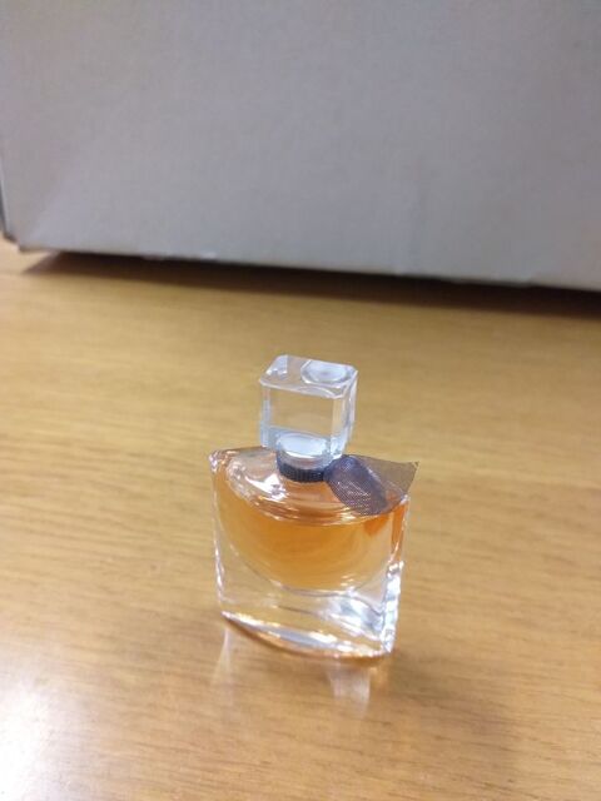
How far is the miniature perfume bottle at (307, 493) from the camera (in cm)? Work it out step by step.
Edge pixels: (313, 359), (313, 654)
True size ≈ 5.3 cm
Size in pixels = 654 − 359 = 295 px
Focal length ≈ 600 px
Distance from the camera = focal length × true size ÷ size in pixels = 600 × 5.3 ÷ 295 = 10.8 cm
